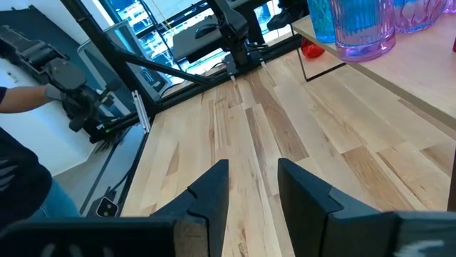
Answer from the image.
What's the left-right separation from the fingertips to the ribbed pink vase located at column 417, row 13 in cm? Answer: 19.5 to the right
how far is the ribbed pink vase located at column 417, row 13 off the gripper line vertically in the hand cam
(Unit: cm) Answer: 8.8 up
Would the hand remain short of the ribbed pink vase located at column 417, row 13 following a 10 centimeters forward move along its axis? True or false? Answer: true
